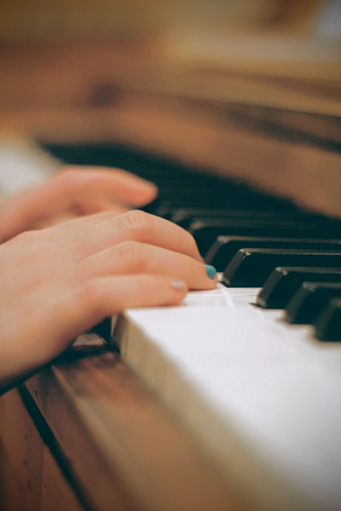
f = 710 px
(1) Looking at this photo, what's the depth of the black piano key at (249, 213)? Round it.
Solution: 38 centimetres
